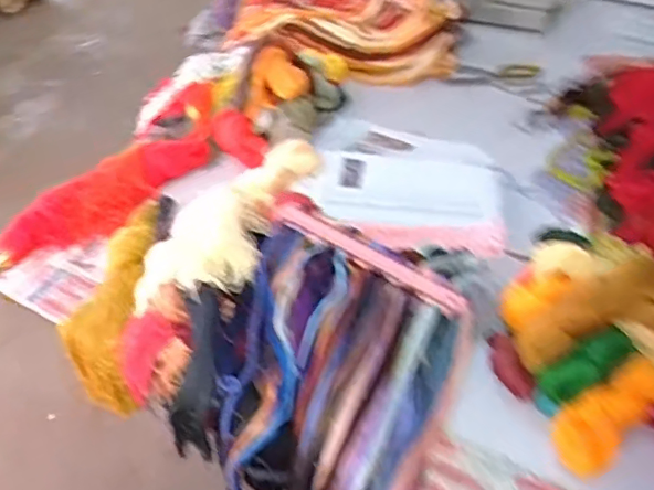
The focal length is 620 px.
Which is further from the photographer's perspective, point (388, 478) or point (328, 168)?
point (328, 168)

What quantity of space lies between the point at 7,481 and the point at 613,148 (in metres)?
1.411

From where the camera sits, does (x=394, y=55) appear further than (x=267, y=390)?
Yes

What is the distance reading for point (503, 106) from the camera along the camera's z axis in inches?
46.58

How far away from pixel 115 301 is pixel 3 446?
0.784 meters

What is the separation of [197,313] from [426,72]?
69.8cm

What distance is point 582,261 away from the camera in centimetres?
77.1

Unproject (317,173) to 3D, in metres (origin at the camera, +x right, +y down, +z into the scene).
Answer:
(-0.017, -0.122, 1.060)

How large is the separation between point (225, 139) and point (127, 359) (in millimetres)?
461

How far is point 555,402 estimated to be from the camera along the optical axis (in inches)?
30.80

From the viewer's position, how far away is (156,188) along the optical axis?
1.106 meters

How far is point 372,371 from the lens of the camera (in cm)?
78.6

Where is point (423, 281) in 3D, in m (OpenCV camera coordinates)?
(0.128, 0.049, 0.845)

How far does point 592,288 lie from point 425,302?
204mm

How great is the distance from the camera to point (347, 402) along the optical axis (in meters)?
0.766

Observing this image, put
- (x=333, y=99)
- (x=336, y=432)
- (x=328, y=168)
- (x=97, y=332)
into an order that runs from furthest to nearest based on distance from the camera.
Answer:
(x=333, y=99) > (x=328, y=168) > (x=97, y=332) > (x=336, y=432)

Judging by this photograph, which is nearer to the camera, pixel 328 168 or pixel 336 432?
pixel 336 432

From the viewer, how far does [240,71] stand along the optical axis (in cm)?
116.0

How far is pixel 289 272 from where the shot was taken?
871 millimetres

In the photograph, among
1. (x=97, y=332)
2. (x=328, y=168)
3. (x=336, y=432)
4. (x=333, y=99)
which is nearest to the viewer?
(x=336, y=432)

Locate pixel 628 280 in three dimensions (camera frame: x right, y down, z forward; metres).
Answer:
(0.339, 0.040, 0.733)

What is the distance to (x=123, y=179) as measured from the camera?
1.102m

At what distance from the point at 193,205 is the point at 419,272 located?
1.182ft
